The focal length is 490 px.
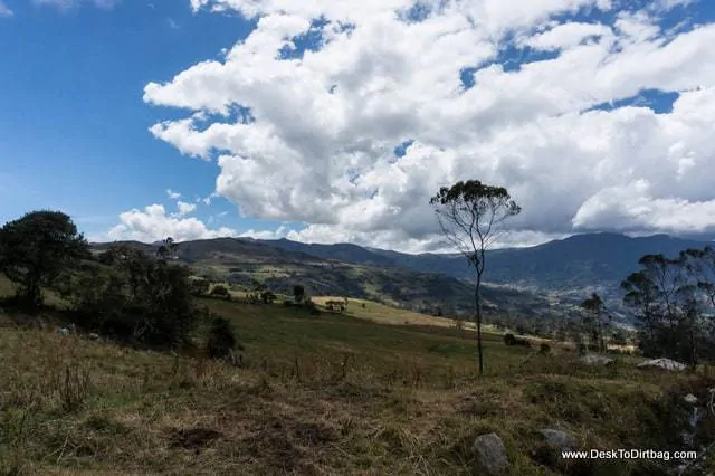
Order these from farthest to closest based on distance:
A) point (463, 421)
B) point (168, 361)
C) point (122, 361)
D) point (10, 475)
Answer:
point (168, 361), point (122, 361), point (463, 421), point (10, 475)

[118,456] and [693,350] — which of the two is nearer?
[118,456]

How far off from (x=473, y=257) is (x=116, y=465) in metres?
32.2

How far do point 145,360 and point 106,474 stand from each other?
14.6 m

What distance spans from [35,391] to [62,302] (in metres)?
43.7

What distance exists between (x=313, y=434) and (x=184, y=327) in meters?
43.5

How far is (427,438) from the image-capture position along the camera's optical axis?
29.3ft

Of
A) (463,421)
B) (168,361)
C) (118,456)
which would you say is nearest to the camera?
(118,456)

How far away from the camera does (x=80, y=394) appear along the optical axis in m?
10.2

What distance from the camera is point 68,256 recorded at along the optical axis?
45.9 meters

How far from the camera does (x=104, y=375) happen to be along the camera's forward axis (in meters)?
13.9

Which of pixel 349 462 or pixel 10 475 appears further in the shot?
pixel 349 462

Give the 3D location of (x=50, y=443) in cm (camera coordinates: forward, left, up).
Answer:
(812, 507, -339)

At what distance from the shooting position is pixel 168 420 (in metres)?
9.09

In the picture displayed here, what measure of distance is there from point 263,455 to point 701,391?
37.2 feet

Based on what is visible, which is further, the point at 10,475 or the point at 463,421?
the point at 463,421

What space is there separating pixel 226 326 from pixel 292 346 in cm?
1701

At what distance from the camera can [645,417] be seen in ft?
36.6

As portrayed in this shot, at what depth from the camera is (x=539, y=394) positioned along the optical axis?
11445mm

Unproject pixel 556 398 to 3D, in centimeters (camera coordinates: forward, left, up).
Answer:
(1130, -459, -369)

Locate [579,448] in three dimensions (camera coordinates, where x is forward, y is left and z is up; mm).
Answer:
(9102, -4107, -3900)

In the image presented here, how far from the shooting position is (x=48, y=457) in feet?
25.1

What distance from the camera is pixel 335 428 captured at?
9148 mm
